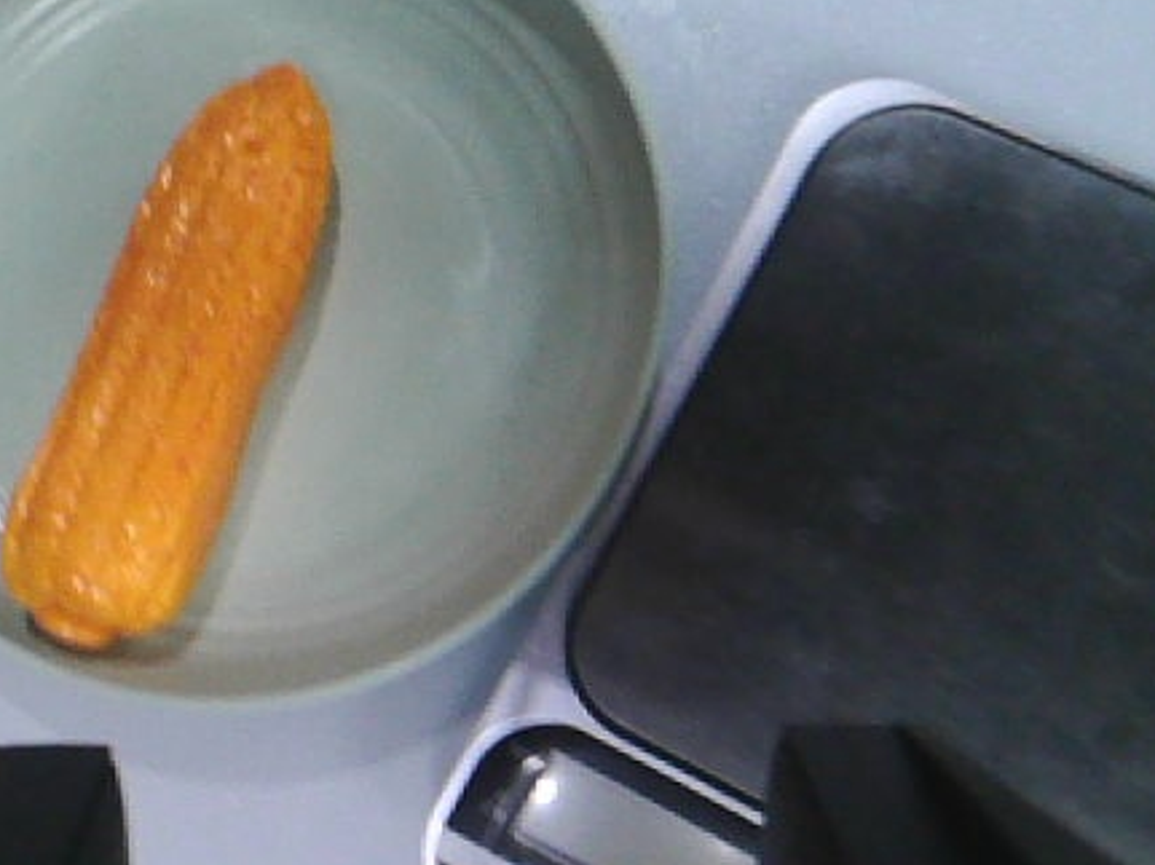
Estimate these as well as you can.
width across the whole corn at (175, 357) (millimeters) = 40
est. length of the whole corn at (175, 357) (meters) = 0.134
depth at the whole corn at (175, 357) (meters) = 0.278
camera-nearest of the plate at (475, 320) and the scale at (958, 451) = scale
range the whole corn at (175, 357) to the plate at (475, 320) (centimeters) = 7.0
